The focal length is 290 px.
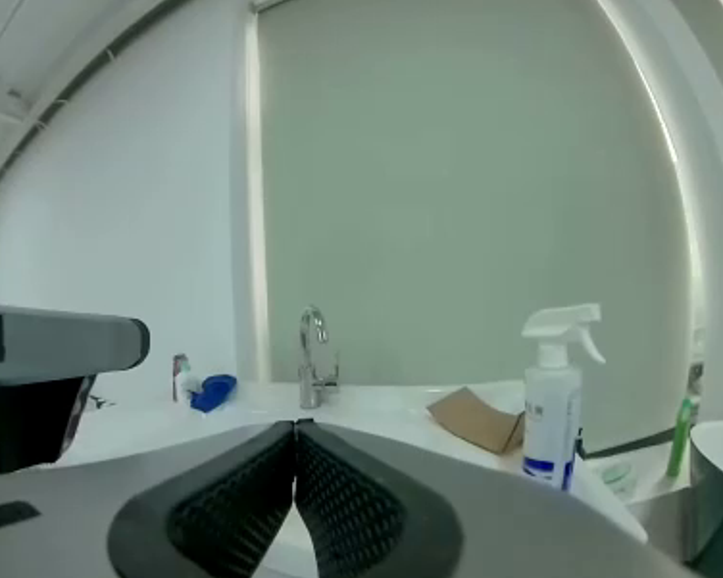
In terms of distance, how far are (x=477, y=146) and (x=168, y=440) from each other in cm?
119.1

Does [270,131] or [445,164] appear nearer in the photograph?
[445,164]

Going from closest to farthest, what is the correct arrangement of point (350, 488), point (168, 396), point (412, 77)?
1. point (350, 488)
2. point (168, 396)
3. point (412, 77)

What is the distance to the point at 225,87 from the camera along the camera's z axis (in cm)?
87.4

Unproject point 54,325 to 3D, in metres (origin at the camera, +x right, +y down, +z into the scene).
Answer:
(-0.124, 0.017, 0.077)

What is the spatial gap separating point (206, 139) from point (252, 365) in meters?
0.84

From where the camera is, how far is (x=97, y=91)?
1.08m

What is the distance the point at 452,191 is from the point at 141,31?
6.552 ft

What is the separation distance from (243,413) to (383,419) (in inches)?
14.46

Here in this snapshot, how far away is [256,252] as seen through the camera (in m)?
0.97

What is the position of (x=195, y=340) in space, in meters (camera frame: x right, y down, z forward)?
(-0.538, 0.178, 0.830)

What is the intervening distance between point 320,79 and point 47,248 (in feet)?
5.98

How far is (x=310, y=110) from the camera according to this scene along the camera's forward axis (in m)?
0.98

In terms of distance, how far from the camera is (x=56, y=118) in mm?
1192

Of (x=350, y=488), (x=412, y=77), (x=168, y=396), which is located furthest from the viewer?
(x=412, y=77)

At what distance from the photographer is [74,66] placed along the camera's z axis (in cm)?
100.1

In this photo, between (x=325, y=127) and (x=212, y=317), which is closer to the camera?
(x=212, y=317)

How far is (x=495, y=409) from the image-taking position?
0.58 metres

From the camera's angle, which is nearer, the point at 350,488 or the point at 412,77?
the point at 350,488

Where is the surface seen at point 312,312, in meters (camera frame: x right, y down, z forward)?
(-0.107, 0.052, 0.624)

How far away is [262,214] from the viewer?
39.36 inches

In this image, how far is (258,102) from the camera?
102.4 cm

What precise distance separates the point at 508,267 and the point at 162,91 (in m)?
1.58
